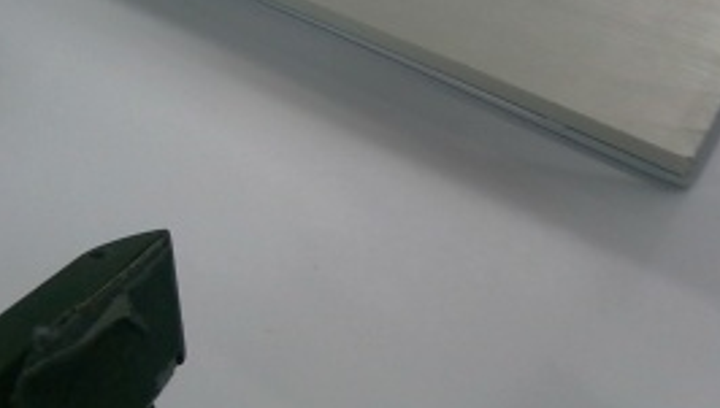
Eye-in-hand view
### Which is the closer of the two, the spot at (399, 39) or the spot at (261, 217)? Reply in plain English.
Looking at the spot at (399, 39) and the spot at (261, 217), what sits nearer the lens is the spot at (261, 217).

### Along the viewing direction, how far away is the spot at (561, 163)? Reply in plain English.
The range from the camera to the spot at (561, 163) is 236 mm.

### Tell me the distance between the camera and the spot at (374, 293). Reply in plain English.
In camera coordinates, the spot at (374, 293) has a depth of 209 mm.

